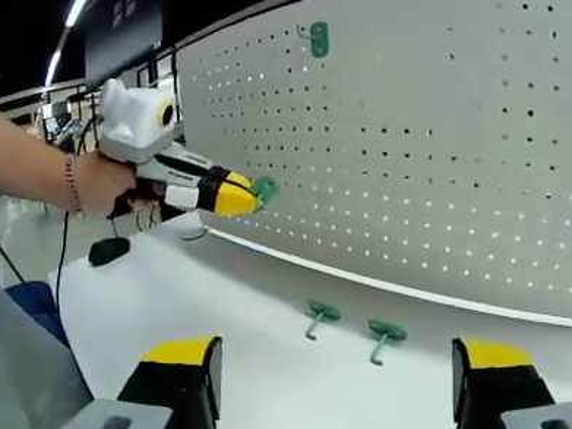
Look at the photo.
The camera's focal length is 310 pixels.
**Question:** How long would a straight line from pixel (420, 300) to the table near (286, 422) be in cm? Roughly is fine. Reply in plain English.
**Answer:** Roughly 22 cm in a straight line.

**Question:** How long would a straight line from pixel (439, 360) to pixel (487, 179) be in cm? Roughly is fine. Reply in plain English.
**Answer:** Roughly 19 cm in a straight line.

**Question:** How long would a straight line from pixel (359, 213) to pixel (207, 56) be in cm? Roughly is fine. Reply in plain English.
**Answer:** Roughly 36 cm in a straight line.

**Question:** How long would a straight line from pixel (382, 226) to pixel (321, 252) be in cm? Roughly is fine. Reply in plain English.
**Answer:** Roughly 11 cm in a straight line.

**Question:** What is the depth value of pixel (359, 213) in cm? Roughly is fine. Reply in plain English.
**Answer:** 38 cm from the camera.

**Question:** What's the additional depth of pixel (420, 300) compared with the table near (286, 422) in cm? Roughly is fine. Reply in plain English.
**Answer:** Around 12 cm, I think.

**Question:** Check whether pixel (487, 179) lies at a greater depth than pixel (321, 252). Reply YES or NO.
**Answer:** NO.

**Question:** Need the closer of pixel (439, 360) and pixel (207, 56) to the camera. Reply in plain English.
**Answer:** The closer one is pixel (439, 360).

